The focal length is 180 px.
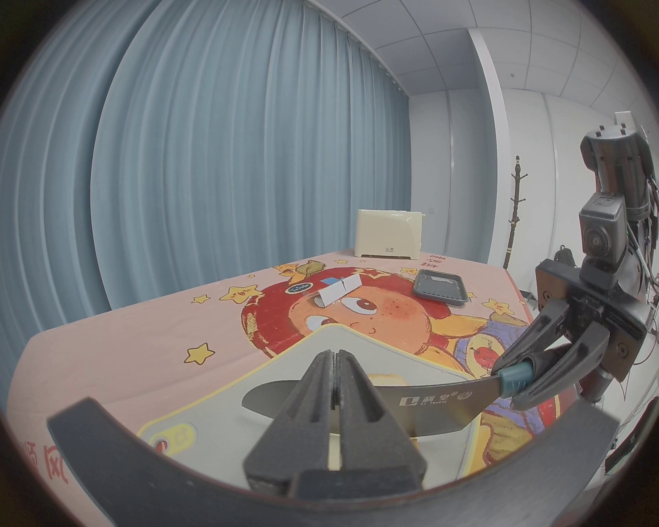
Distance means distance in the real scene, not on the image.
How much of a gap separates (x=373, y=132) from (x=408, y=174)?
46.29 inches

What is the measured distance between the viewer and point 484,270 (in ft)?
1.493

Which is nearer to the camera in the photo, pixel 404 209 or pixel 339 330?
pixel 339 330

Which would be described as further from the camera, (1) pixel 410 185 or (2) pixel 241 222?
(1) pixel 410 185

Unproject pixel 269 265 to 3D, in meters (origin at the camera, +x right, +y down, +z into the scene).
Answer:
(-0.341, 0.023, 1.000)

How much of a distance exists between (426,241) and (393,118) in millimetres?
1892

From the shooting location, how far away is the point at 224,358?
0.550 ft

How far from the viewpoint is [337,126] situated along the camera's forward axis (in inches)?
46.62

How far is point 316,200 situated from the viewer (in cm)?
116.9

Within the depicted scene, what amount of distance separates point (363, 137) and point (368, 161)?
229mm

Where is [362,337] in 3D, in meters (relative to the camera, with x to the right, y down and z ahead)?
(0.042, 0.094, 0.209)

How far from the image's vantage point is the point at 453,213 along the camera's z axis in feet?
7.496

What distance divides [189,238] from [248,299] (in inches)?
24.24

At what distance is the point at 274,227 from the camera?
0.987 m

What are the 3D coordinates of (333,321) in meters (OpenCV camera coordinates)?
(0.007, 0.085, 0.247)

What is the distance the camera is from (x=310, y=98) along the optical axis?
0.943 meters

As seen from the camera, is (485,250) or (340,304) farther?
(485,250)

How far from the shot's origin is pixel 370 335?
0.717ft

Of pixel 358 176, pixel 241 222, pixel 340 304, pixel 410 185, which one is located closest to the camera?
pixel 340 304

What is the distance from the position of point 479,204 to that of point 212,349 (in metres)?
3.058

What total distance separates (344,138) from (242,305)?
1.479 metres

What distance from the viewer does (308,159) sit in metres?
1.071

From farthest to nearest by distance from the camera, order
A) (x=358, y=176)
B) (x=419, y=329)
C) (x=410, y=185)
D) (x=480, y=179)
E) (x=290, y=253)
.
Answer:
(x=410, y=185) > (x=480, y=179) > (x=358, y=176) > (x=290, y=253) > (x=419, y=329)
